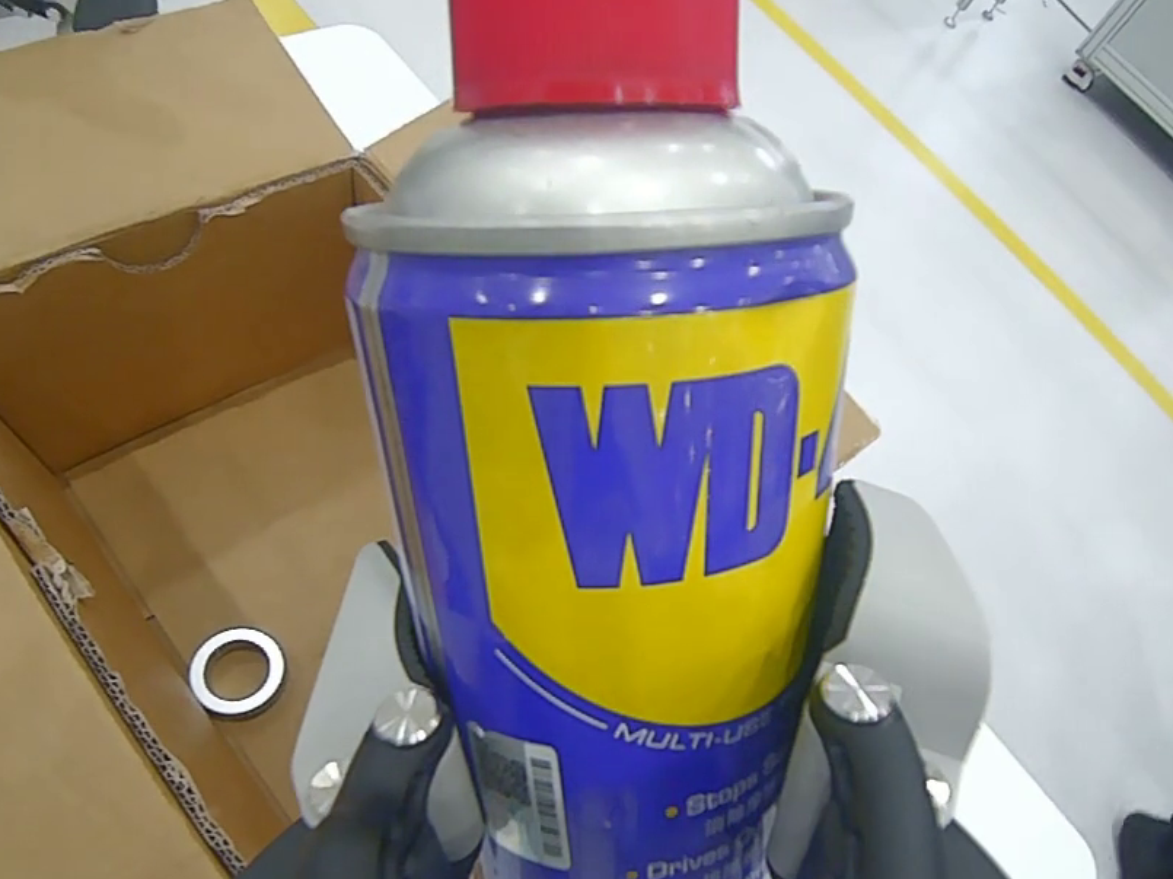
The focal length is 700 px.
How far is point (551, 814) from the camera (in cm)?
9.8
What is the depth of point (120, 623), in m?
0.32
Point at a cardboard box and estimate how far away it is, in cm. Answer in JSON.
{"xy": [95, 442], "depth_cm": 41.5}
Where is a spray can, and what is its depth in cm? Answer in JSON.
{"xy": [601, 293], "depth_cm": 6.7}
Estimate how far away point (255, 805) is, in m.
0.34
